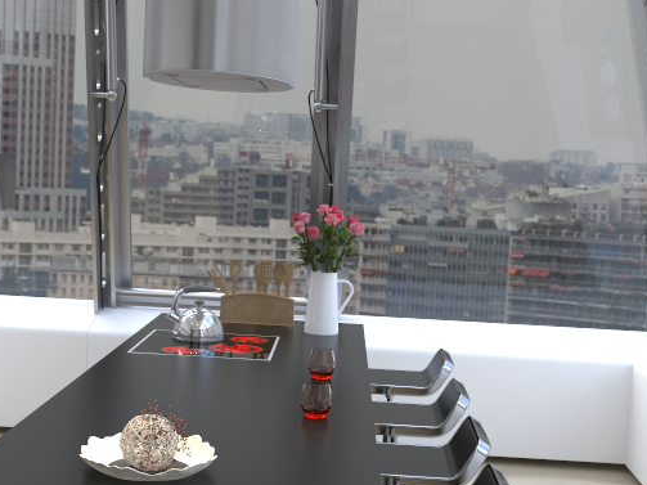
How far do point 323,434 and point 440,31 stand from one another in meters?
3.55

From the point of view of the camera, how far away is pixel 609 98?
639cm

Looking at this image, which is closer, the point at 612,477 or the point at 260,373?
the point at 260,373

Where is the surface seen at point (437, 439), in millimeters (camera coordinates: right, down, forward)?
(645, 1111, 6403)

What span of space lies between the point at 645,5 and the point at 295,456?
13.5 ft

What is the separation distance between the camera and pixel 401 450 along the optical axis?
3.57 metres

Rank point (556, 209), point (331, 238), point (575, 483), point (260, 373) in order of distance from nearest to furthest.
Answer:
point (260, 373) < point (331, 238) < point (575, 483) < point (556, 209)

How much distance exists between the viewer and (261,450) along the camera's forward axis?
119 inches

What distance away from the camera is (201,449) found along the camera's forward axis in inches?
113

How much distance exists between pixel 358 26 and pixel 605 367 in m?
2.33

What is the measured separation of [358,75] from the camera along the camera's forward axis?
6.39 meters

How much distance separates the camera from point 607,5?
6.22 meters

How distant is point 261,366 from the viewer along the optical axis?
4.31 m

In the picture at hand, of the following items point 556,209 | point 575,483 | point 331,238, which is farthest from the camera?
point 556,209

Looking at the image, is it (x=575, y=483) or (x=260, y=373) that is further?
(x=575, y=483)

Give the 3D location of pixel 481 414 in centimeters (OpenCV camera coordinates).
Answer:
(89, 97, 639)

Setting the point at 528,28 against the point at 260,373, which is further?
the point at 528,28

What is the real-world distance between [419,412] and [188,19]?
5.43ft

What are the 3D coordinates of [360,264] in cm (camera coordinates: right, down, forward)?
(22, 13, 678)

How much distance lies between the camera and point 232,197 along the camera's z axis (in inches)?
263

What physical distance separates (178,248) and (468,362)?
184cm

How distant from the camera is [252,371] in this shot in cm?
419

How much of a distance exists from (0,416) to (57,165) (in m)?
1.48
